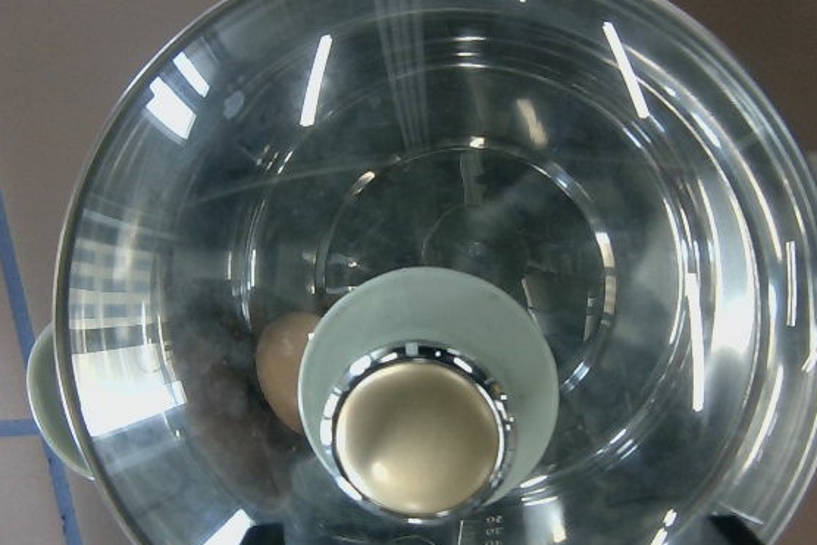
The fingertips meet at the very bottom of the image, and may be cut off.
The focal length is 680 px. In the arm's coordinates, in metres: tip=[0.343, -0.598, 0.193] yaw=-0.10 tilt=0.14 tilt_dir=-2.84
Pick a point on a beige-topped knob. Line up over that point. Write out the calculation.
Beige-topped knob: at (419, 444)
Going straight down, the gripper lands at: (511, 343)
Offset right in the image ≈ -0.015 m
Offset up in the image ≈ 0.026 m, ignoring height (the point only appears below the landing spot because of the viewpoint)
Image right, in the arm's axes = (cos(yaw), sin(yaw)) = (cos(-0.10), sin(-0.10)) = (0.995, -0.100)
Image up, in the arm's axes = (-sin(yaw), cos(yaw)) = (0.100, 0.995)
Move = offset right × image right + offset up × image up = -0.015 × (0.995, -0.100) + 0.026 × (0.100, 0.995) = (-0.012, 0.027) m
New position = tip + move = (0.343, -0.598) + (-0.012, 0.027) = (0.331, -0.571) m
Distance to move = √((-0.012)² + 0.027²) = 0.030 m
Lined up to begin with (within 0.02 m)? 0.030 ≥ 0.02, so no
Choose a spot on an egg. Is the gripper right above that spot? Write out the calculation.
Egg: at (284, 338)
Going straight down, the gripper lands at: (511, 343)
Offset right in the image ≈ -0.091 m
Offset up in the image ≈ 0.019 m
Image right, in the arm's axes = (cos(yaw), sin(yaw)) = (cos(-0.10), sin(-0.10)) = (0.995, -0.100)
Image up, in the arm's axes = (-sin(yaw), cos(yaw)) = (0.100, 0.995)
Move = offset right × image right + offset up × image up = -0.091 × (0.995, -0.100) + 0.019 × (0.100, 0.995) = (-0.089, 0.028) m
New position = tip + move = (0.343, -0.598) + (-0.089, 0.028) = (0.254, -0.570) m
Distance to move = √((-0.089)² + 0.028²) = 0.093 m
Lined up (within 0.02 m)? 0.093 ≥ 0.02, so no
